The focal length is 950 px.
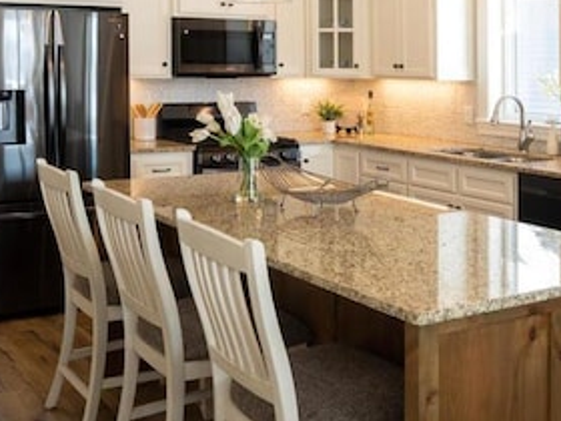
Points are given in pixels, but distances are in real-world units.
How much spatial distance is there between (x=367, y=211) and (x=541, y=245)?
0.76 metres

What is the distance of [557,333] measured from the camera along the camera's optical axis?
92.1 inches

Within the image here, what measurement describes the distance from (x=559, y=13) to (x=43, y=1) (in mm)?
2808

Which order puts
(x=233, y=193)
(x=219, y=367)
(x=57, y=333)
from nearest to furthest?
(x=219, y=367)
(x=233, y=193)
(x=57, y=333)

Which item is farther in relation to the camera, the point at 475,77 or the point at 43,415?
the point at 475,77

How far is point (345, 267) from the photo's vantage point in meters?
2.44

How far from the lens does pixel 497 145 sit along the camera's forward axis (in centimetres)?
591

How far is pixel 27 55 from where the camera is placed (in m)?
5.05

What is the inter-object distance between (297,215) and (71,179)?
825mm

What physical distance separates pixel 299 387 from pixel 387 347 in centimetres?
48

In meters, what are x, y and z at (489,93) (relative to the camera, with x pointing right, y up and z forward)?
(1.31, 0.73, 5.95)

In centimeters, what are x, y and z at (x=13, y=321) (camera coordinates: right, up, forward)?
(-146, -60, 518)

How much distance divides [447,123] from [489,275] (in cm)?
406

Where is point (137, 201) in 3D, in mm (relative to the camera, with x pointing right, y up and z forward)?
(-417, 27, 2764)

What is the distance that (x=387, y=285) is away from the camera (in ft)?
7.38

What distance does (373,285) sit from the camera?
88.6 inches

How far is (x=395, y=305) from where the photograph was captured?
6.84ft

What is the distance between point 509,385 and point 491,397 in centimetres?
6

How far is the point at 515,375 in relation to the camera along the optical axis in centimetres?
228

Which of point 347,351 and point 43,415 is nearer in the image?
point 347,351

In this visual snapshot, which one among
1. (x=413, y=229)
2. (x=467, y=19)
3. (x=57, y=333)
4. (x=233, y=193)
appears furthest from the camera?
(x=467, y=19)

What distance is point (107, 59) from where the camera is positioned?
5302 mm

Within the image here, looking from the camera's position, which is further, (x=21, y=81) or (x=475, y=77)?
(x=475, y=77)
